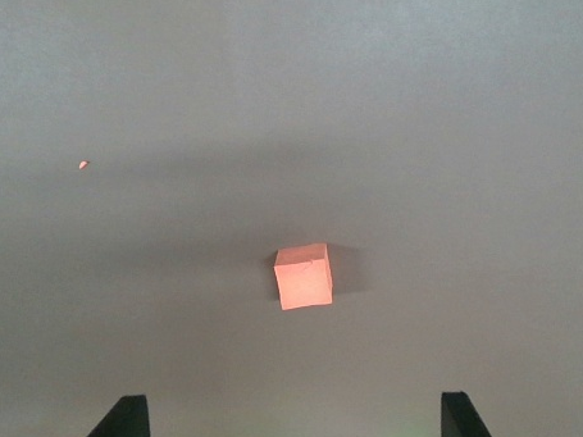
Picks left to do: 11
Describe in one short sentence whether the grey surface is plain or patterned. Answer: The grey surface is plain, with only soft shadows and faint shading across it.
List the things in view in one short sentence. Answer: There is an orange block, a tiny orange fragment, a grey surface and two dark gripper tips at the bottom edge.
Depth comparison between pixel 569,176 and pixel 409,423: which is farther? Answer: pixel 409,423
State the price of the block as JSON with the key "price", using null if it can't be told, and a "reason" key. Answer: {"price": null, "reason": "The photo doesn't show what the block cost."}
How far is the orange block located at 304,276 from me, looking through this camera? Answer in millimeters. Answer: 592 millimetres
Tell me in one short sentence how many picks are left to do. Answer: There are 11 picks left to do.
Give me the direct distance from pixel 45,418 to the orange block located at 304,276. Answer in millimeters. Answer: 488 millimetres
